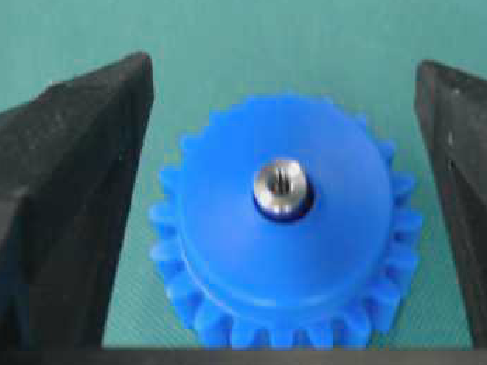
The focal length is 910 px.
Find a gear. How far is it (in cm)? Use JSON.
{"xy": [284, 270], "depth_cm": 19.4}
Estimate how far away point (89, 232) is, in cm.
12.6
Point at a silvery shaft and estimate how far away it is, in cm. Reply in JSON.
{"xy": [281, 187], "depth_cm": 20.0}
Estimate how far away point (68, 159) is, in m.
0.109
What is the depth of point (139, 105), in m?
0.145
